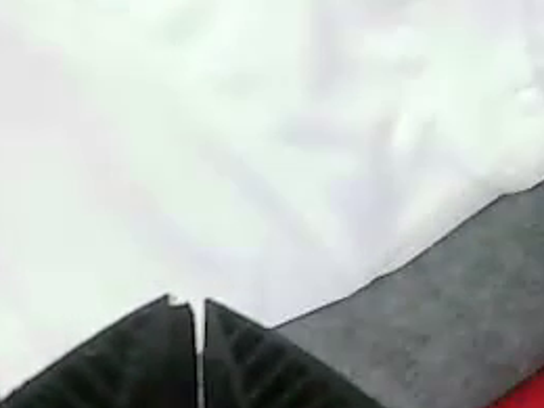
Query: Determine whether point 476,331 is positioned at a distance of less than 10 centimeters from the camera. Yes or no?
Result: no
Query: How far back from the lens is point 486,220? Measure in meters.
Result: 0.265 meters
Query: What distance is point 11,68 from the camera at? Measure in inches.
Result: 9.0 inches
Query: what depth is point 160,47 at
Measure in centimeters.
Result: 23.4 centimeters
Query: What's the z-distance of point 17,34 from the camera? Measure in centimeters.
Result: 22.7 centimeters
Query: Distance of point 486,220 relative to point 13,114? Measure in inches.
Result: 5.1 inches
